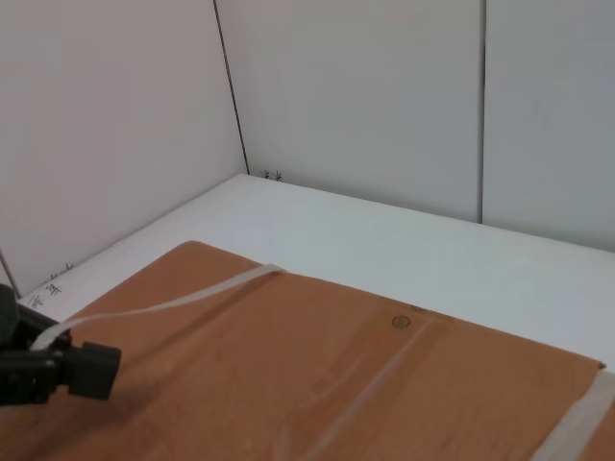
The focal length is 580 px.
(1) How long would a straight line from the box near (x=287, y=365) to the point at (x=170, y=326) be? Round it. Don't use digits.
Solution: fifteen centimetres
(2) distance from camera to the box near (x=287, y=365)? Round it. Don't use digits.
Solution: fifty-three centimetres
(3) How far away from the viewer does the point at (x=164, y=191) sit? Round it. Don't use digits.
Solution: eighty-five centimetres
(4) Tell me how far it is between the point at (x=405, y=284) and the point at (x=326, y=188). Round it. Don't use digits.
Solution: twenty-nine centimetres
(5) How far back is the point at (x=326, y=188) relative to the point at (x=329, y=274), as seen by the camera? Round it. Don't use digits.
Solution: twenty-one centimetres
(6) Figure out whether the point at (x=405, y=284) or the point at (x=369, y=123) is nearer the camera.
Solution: the point at (x=405, y=284)
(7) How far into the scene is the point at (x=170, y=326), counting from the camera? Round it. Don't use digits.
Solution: sixty-one centimetres
